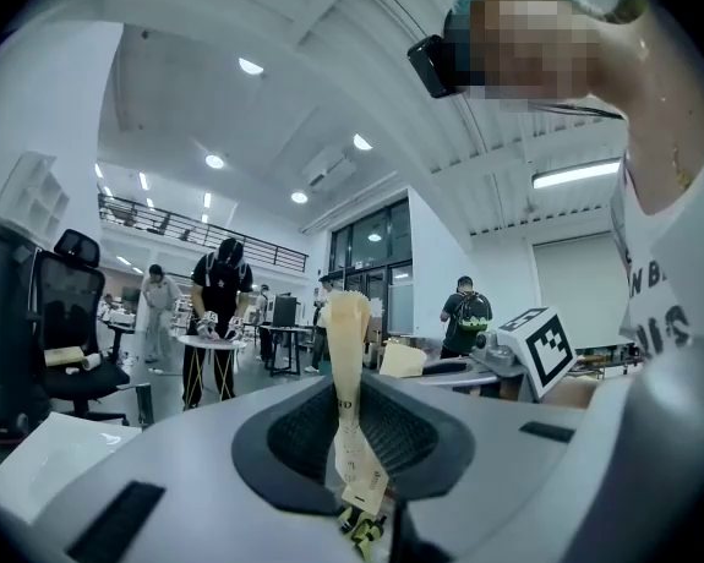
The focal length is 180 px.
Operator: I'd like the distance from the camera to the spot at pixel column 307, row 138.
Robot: 419.2 cm
